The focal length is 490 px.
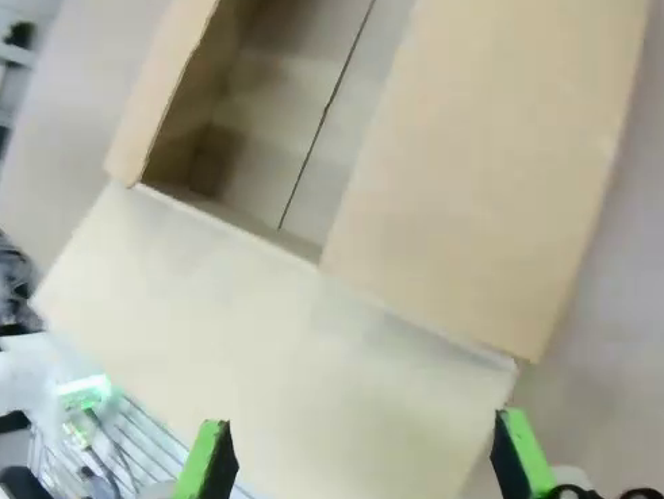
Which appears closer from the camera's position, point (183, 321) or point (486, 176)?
point (486, 176)

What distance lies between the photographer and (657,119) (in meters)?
0.299

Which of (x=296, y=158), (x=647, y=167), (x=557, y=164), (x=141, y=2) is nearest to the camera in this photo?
(x=557, y=164)

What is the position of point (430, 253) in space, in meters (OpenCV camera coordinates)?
(0.048, 0.002, 0.235)

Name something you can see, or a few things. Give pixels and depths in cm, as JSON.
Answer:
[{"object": "box", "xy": [490, 156], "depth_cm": 23.0}]

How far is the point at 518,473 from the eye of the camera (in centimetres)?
10.5

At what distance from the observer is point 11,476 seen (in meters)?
0.991

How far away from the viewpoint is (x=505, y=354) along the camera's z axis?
9.53 inches

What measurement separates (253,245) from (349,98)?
0.542 ft

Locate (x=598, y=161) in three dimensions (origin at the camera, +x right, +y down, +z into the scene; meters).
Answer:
(0.135, -0.047, 0.222)

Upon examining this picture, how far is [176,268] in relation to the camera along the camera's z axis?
0.326m

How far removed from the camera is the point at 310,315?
0.283 metres

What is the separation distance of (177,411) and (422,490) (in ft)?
0.507

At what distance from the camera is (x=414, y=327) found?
263mm

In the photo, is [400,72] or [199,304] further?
[199,304]

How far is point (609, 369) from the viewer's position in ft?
0.995

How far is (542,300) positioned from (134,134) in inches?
11.45

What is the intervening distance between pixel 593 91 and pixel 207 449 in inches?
9.40
